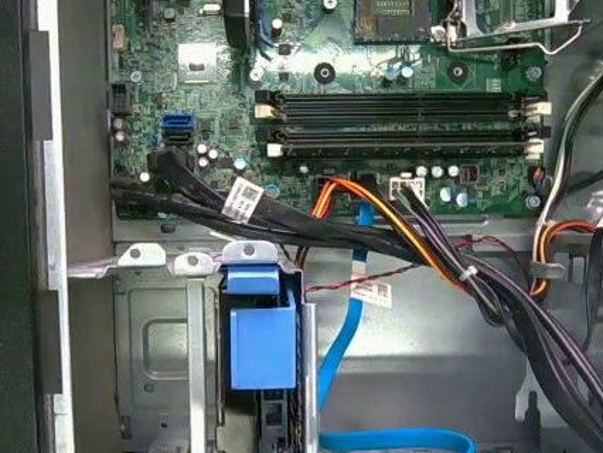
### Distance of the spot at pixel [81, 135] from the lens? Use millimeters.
Somewhere near 258 mm.

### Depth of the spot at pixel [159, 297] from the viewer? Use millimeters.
Somewhere near 326 mm.

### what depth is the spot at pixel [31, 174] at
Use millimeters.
Roughly 159 mm.

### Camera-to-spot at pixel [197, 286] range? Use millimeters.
180 mm, roughly.

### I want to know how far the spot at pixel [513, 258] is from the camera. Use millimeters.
Around 339 mm.

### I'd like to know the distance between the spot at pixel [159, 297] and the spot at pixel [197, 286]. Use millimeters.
About 156 mm apart.

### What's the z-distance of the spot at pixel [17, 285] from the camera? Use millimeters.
About 156 mm from the camera.

